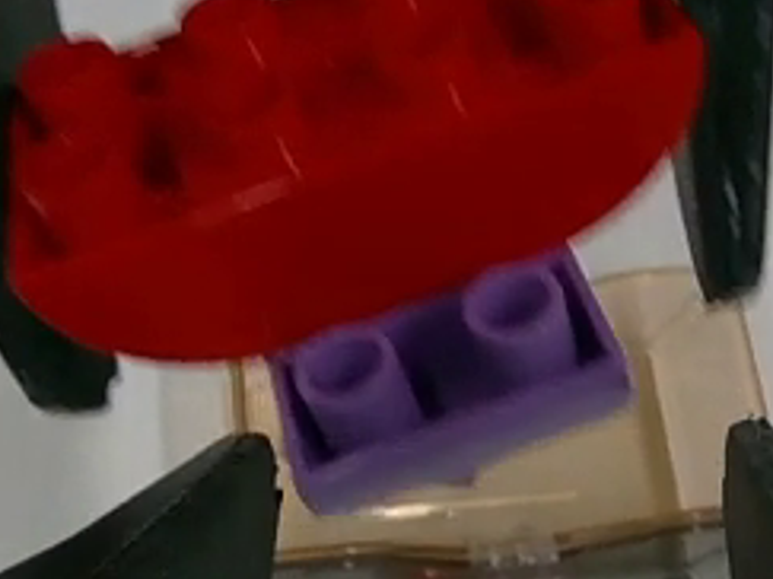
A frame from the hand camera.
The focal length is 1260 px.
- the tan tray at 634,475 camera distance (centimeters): 43.8
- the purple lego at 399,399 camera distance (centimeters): 11.3
